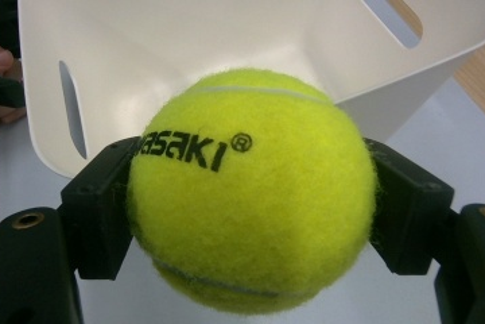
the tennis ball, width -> 6 cm.
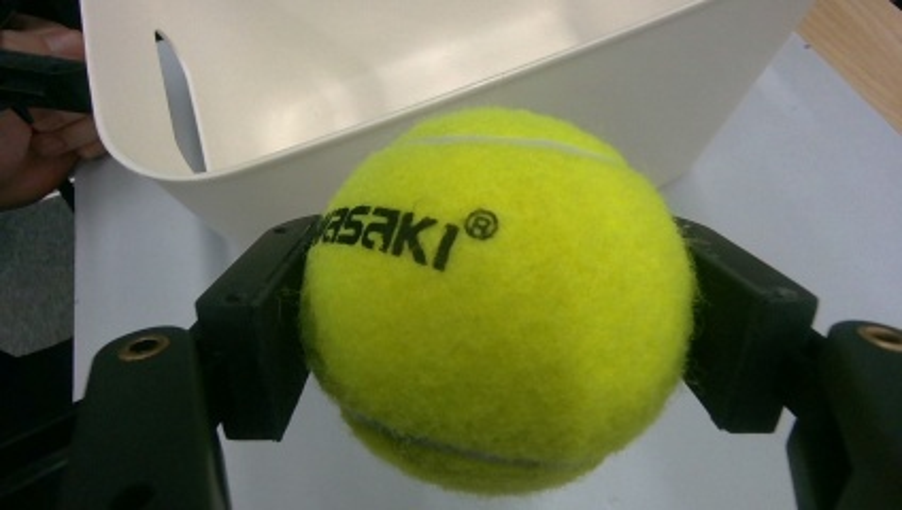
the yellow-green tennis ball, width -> 7 cm.
